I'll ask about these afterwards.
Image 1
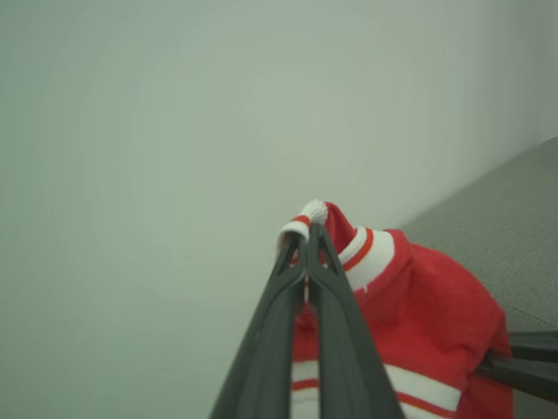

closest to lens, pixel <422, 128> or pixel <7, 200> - pixel <7, 200>
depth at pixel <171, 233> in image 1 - 0.470 metres
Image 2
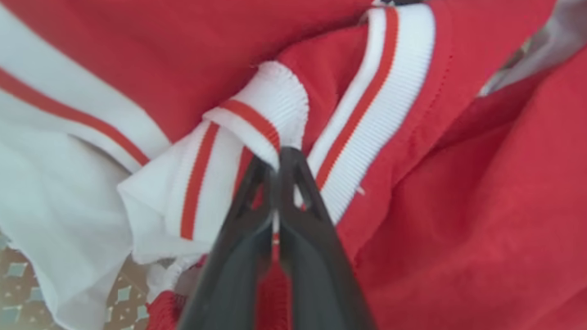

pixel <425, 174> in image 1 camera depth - 0.755 metres
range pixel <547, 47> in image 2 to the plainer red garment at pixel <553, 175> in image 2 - 0.040 metres
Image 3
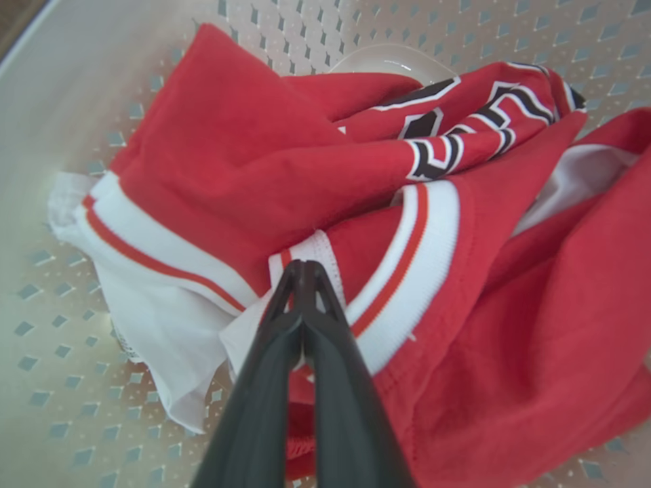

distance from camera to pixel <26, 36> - 0.074 metres
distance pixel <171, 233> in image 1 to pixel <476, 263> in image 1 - 0.521 metres
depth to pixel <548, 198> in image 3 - 0.125 metres
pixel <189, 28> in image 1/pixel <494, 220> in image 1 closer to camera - pixel <189, 28> in image 1
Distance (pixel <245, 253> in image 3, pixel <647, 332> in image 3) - 0.138 metres
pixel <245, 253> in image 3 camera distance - 0.106 metres
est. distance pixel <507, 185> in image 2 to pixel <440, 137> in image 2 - 0.024 metres
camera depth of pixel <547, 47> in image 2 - 0.121 metres
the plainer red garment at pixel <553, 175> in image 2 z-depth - 0.113 metres
